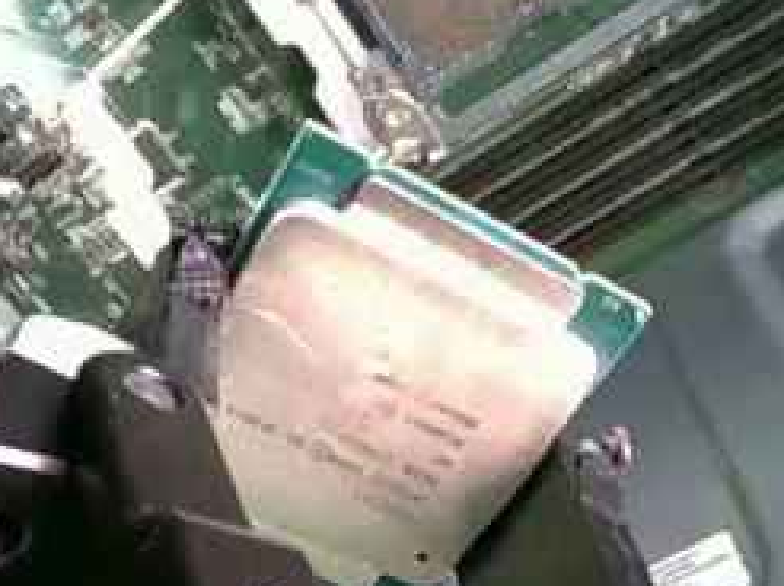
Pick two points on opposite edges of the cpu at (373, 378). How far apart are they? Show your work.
Actual span ≈ 4.3 cm
Endpoints: (224, 296), (533, 467)
Span in pixels = √((533 - 224)² + (467 - 296)²) = 353 px
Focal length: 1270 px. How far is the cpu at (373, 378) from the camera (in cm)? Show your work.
Distance from the camera = focal length · actual span / span in pixels = 1270 · 4.3 / 353 = 15.5 cm
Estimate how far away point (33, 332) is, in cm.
12.8
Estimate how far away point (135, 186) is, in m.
0.253
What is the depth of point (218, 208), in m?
0.307
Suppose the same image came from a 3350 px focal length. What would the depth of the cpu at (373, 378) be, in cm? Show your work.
Distance from the camera = focal length · actual span / span in pixels = 3350 · 4.3 / 353 = 40.8 cm
